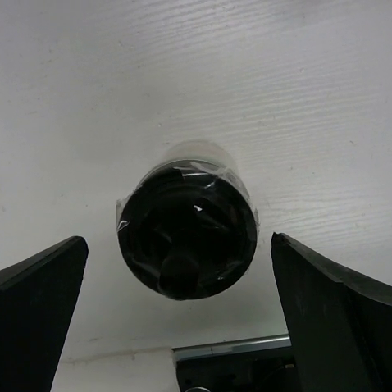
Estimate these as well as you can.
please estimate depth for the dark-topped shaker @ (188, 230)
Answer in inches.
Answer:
5.2 in
